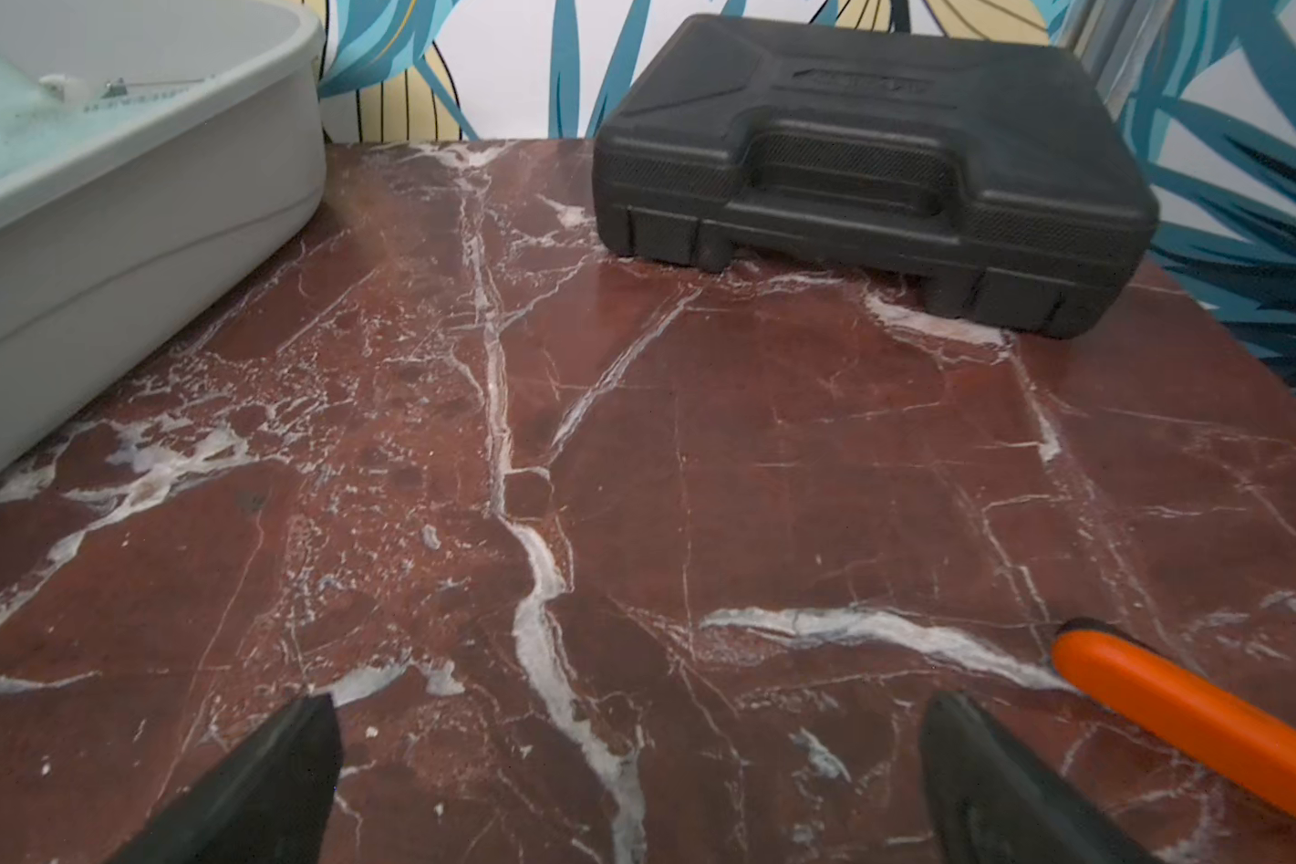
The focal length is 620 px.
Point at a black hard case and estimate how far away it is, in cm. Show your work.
Position in the image: (934, 158)
Opposite edges: (613, 114), (1157, 210)
Size in pixels = √((1157 - 613)² + (210 - 114)²) = 552 px
True size ≈ 22.3 cm
Depth = focal length × true size / size in pixels = 620 × 22.3 / 552 = 25.0 cm
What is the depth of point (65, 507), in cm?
22.1
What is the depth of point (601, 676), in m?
0.180
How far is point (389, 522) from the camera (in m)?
0.217
